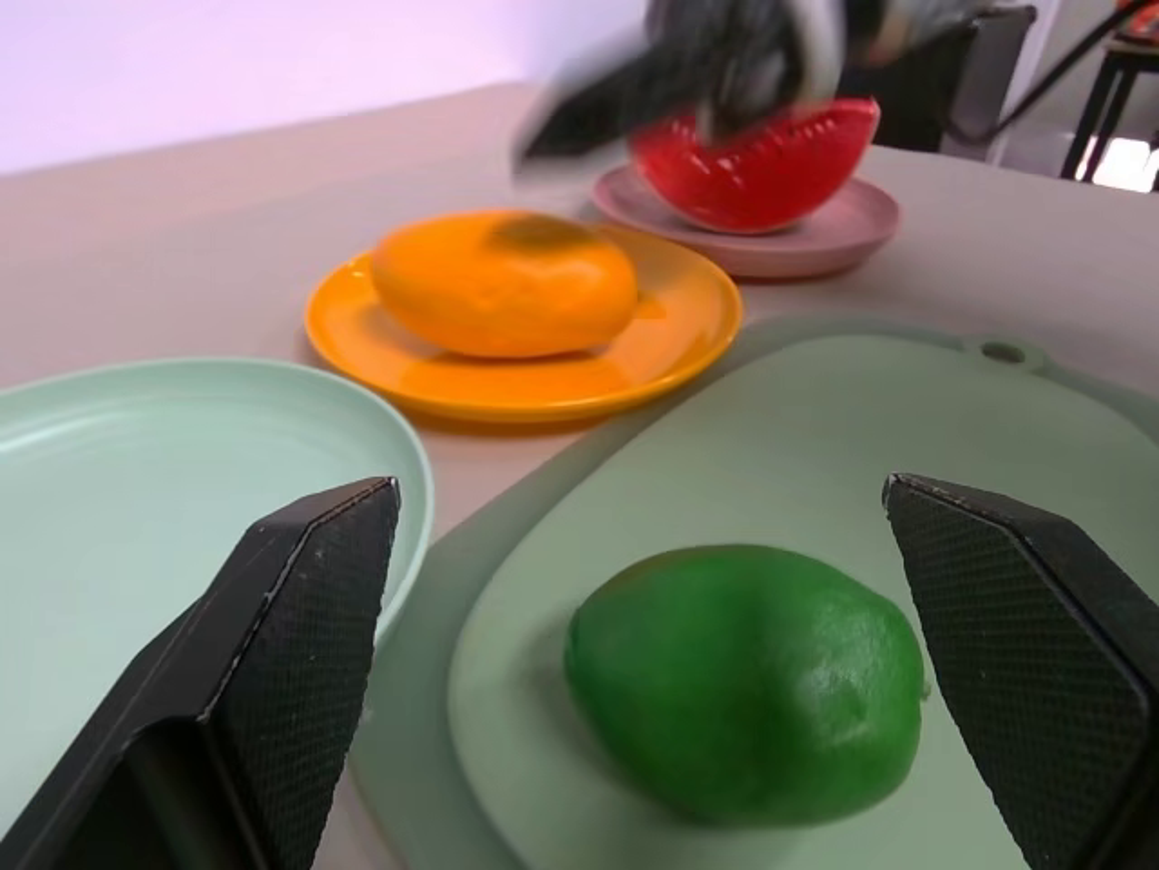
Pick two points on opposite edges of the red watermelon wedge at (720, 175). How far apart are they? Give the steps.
Physical size: about 13.0 cm
Edge pixels: (645, 184), (860, 160)
Size in the image = sqrt((860 - 645)^2 + (184 - 160)^2) = 216 px
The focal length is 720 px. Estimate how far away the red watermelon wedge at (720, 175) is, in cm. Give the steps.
Depth = focal length * physical size / size in the image = 720 * 13.0 / 216 = 43.3 cm
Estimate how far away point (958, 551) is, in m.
0.084
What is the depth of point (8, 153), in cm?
54.4
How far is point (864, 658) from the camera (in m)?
0.130
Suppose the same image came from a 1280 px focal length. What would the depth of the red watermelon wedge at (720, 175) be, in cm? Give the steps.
Depth = focal length * physical size / size in the image = 1280 * 13.0 / 216 = 77.0 cm
